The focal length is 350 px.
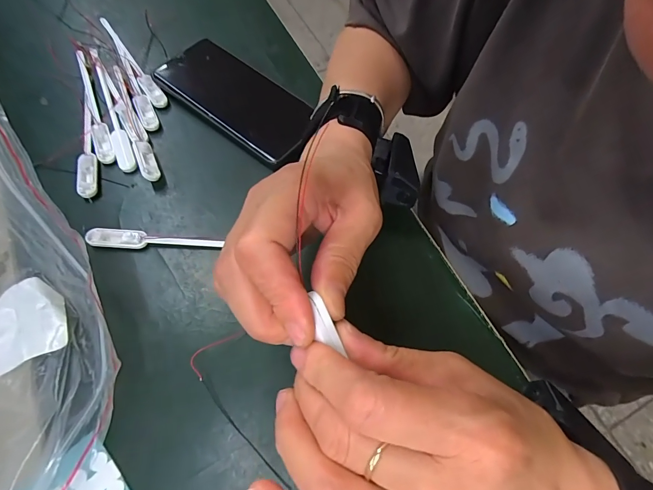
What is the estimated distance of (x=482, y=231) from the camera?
0.305 metres

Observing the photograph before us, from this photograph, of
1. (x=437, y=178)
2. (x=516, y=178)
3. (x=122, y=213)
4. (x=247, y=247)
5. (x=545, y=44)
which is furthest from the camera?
(x=437, y=178)

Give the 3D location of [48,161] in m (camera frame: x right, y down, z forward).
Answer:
(-0.240, -0.072, 0.304)

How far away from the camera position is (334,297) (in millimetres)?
155

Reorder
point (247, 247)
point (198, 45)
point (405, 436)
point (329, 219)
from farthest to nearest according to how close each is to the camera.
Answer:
point (198, 45) > point (329, 219) > point (247, 247) > point (405, 436)

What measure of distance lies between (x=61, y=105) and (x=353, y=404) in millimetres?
386

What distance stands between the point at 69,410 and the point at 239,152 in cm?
22.5

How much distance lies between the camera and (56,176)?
300mm

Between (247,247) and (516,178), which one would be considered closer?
(247,247)

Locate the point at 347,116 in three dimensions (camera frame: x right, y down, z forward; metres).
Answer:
(0.014, -0.088, 0.241)

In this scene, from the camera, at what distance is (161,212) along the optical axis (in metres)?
0.291

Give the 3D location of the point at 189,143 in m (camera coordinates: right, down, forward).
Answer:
(-0.125, -0.093, 0.322)

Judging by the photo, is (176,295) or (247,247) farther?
(176,295)

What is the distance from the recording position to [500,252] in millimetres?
291

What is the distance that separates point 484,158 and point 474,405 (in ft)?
0.682

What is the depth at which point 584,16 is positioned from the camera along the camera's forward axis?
0.186 m

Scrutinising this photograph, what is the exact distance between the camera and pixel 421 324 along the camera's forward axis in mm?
274

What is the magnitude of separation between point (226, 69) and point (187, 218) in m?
0.163

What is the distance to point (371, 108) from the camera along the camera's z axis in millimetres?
260

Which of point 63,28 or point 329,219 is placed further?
point 63,28

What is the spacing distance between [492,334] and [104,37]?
468 millimetres

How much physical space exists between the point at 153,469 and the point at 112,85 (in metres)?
0.329

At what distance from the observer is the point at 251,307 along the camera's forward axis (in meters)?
0.148
